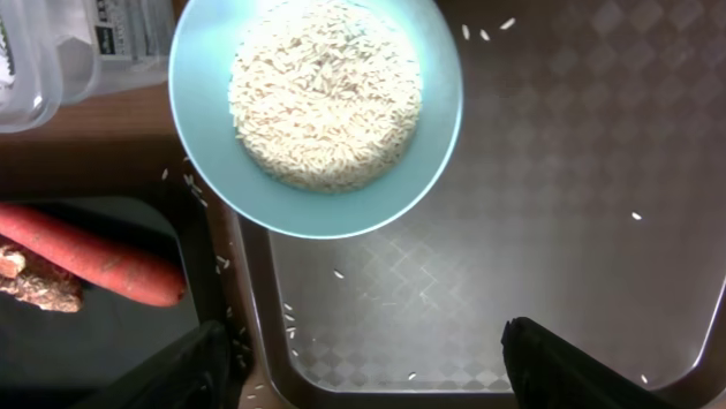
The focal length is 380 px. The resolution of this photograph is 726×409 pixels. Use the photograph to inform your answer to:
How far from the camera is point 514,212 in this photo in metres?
0.210

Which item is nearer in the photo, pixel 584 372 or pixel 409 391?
pixel 584 372

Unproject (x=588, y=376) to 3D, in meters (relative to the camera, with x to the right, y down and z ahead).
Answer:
(0.039, 0.030, 0.064)

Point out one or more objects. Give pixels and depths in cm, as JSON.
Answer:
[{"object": "carrot", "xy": [100, 254], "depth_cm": 21.5}, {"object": "light-blue cup", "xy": [319, 214], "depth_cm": 18.4}]

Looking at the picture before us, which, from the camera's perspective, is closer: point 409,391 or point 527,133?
point 527,133

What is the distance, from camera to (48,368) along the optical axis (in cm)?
27.6

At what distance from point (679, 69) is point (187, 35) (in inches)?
8.89

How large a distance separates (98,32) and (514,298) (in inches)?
9.56

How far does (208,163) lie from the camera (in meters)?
0.168

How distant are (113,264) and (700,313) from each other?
352 mm

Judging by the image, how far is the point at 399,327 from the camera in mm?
243

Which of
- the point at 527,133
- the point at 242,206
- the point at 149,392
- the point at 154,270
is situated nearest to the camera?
the point at 149,392

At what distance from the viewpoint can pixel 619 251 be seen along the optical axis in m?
0.214

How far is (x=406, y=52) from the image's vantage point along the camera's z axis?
0.175 meters

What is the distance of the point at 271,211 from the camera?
178 mm

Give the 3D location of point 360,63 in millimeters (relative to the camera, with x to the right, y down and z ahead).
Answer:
(-1, -67, 177)

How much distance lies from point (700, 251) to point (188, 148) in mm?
278

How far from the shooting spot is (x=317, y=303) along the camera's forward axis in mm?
241
